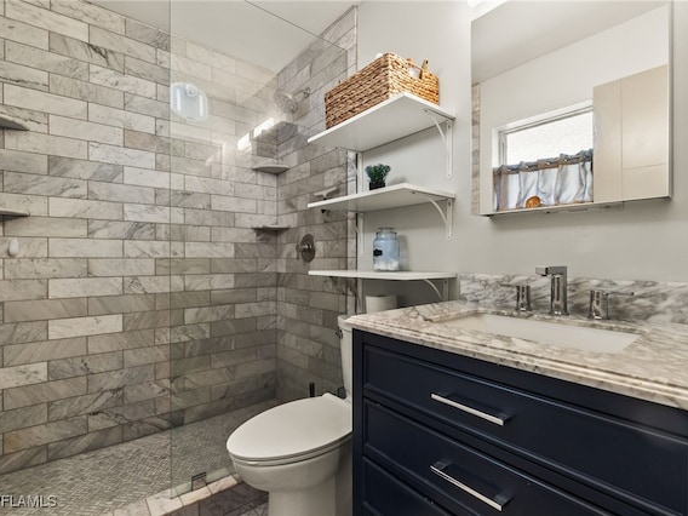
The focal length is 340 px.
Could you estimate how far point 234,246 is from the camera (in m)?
2.24

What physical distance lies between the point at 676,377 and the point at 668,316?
54cm

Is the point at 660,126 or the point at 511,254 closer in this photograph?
the point at 660,126

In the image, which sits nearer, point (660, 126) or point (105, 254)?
point (660, 126)

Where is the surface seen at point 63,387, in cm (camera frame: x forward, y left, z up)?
(212, 167, -77)

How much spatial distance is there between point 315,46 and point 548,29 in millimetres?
1507

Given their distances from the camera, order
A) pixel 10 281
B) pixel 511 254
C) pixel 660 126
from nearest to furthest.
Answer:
pixel 660 126, pixel 511 254, pixel 10 281

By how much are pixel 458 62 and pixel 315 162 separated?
1.06 meters

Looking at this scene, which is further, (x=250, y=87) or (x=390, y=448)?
(x=250, y=87)

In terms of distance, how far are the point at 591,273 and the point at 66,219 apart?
275 centimetres

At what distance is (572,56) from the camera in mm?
1101

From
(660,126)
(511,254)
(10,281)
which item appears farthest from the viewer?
(10,281)

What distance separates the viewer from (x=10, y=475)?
193 cm

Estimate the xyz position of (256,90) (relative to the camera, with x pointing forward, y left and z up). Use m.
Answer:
(2.26, 0.57, 1.11)

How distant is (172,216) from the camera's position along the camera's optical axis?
222 cm

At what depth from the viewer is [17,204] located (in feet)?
6.64

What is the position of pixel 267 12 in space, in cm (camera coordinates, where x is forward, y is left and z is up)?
(206, 46, 148)

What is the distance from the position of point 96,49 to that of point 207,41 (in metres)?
0.79

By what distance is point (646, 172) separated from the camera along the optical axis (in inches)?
37.0

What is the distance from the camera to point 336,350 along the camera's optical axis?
6.64 feet

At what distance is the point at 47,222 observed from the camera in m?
2.10

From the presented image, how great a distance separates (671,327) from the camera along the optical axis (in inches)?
34.2

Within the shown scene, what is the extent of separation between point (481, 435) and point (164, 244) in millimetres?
2356
